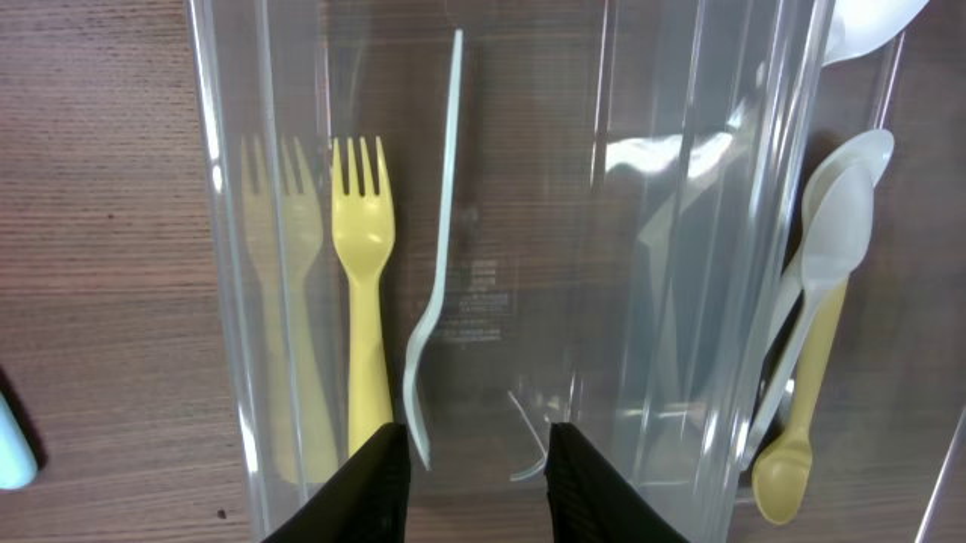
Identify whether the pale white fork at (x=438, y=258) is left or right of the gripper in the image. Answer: Left
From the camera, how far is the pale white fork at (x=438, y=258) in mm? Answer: About 219 mm
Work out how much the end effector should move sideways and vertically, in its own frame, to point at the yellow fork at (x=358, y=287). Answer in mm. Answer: 51 mm left / 23 mm down
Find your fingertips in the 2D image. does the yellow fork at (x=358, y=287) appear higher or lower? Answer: Higher
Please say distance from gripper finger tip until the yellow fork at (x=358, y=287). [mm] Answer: About 124 mm
